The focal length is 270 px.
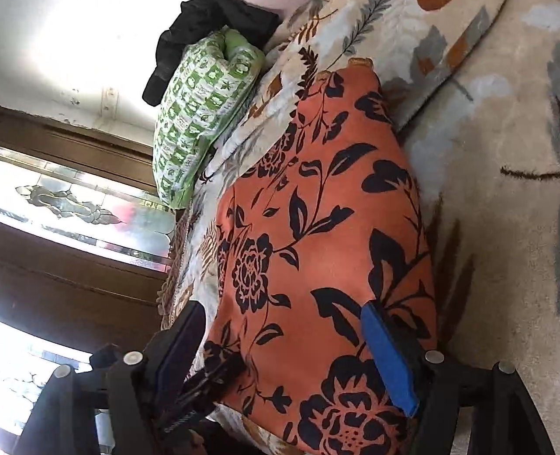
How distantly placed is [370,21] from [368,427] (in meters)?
0.392

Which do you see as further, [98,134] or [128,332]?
[98,134]

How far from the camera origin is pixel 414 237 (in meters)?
0.118

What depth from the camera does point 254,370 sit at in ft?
0.572

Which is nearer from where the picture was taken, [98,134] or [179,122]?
[179,122]

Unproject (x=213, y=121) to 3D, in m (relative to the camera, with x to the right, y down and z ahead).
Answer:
(-0.149, -0.238, 0.558)

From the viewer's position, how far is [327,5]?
0.350m

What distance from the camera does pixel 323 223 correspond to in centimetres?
15.8

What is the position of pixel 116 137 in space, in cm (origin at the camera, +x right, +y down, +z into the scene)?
(-80.5, -44.5, 109.5)

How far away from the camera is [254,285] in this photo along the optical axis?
21.8cm

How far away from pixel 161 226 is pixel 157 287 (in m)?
0.284

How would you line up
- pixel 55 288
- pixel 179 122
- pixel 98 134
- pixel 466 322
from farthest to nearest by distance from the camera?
pixel 98 134 > pixel 55 288 > pixel 179 122 > pixel 466 322

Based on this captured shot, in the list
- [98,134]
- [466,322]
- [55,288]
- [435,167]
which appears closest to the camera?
[466,322]

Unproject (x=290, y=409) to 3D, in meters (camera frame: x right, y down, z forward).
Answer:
(0.006, 0.108, 0.133)

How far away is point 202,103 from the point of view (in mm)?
521

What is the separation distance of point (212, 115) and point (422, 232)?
1.763 ft

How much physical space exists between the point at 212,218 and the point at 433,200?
469mm

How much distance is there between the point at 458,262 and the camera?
0.392ft

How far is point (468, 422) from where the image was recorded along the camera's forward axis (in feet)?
0.260

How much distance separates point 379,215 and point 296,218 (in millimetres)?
70

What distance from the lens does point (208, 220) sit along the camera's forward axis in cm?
57.1

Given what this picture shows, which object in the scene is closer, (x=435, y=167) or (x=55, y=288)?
(x=435, y=167)

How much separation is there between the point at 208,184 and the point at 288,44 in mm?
390
